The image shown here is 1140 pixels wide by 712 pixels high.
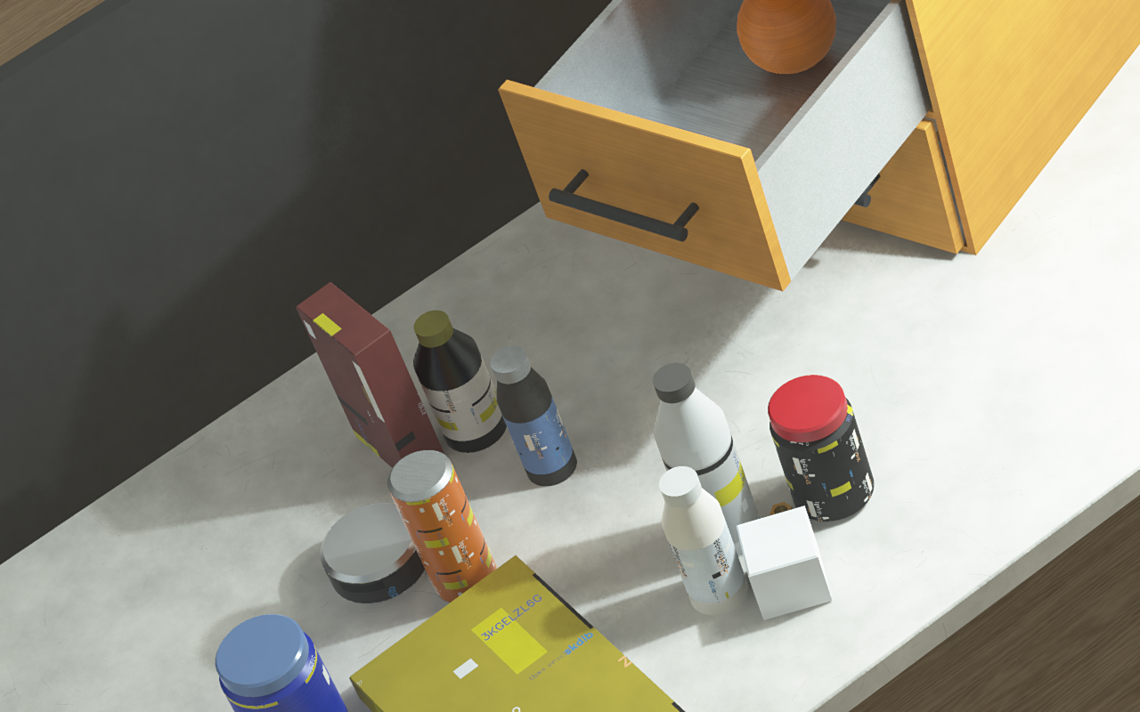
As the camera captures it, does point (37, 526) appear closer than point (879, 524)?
No

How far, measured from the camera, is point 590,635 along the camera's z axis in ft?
7.960

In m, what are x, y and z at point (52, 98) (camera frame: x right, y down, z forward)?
(-0.434, -0.216, 2.639)

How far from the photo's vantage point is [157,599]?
261.8 cm

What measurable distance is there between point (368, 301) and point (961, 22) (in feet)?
2.274

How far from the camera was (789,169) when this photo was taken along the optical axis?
2400 millimetres

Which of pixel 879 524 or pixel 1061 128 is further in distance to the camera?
pixel 1061 128

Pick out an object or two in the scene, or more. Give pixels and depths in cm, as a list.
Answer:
- box (368, 376): 253.8 cm

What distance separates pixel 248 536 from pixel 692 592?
42.2cm

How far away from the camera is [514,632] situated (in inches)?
96.43

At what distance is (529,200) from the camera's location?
117.93 inches

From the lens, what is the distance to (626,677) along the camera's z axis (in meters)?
2.387

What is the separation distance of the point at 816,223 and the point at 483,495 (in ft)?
1.225

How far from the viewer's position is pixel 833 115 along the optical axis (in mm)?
2428

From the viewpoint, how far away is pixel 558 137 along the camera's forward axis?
2.473 meters

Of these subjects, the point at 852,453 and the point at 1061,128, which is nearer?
the point at 852,453

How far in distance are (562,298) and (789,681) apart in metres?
0.501

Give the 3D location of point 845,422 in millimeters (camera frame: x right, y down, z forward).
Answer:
(212, 51, 2419)
